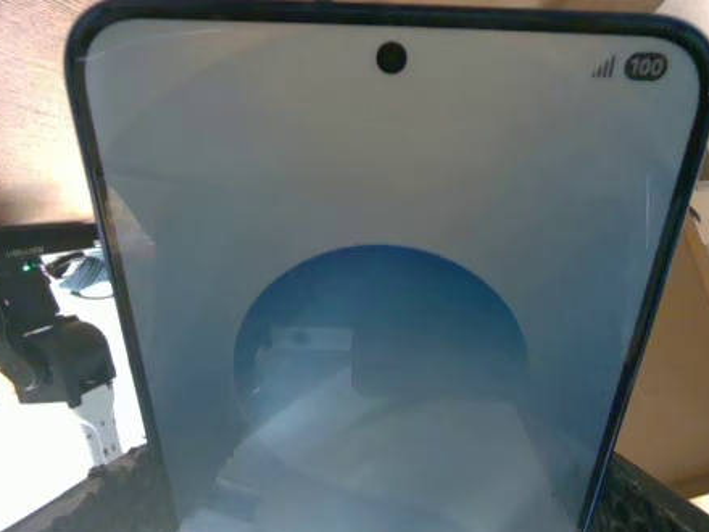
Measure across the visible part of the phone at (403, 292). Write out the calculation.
Physical size ≈ 7.7 cm
Opposite edges: (115, 289), (658, 295)
Size in pixels = √((658 − 115)² + (295 − 289)²) = 543 px
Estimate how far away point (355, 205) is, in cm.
6.9
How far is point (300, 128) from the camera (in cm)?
6.5
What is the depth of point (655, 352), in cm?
91.5
